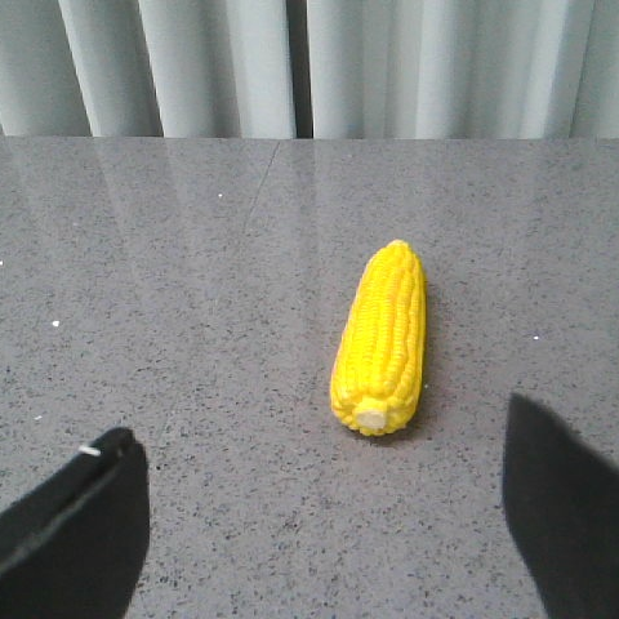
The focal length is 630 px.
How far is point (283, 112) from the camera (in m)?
0.70
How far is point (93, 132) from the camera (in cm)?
74.1
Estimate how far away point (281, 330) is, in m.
0.44
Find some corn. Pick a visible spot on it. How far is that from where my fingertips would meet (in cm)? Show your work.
Where the fingertips would meet: at (333, 468), depth: about 11.7 cm
Corn: at (377, 373), depth: about 34.1 cm
Ahead = object depth - fingertip depth = 34.1 - 11.7 = 22.4 cm
Right of the fingertips: about 2.9 cm
Down from the fingertips: about 1.0 cm
Distance = sqrt(ahead^2 + right^2 + down^2) = sqrt(22.4^2 + 2.9^2 + 1.0^2) = 22.6 cm
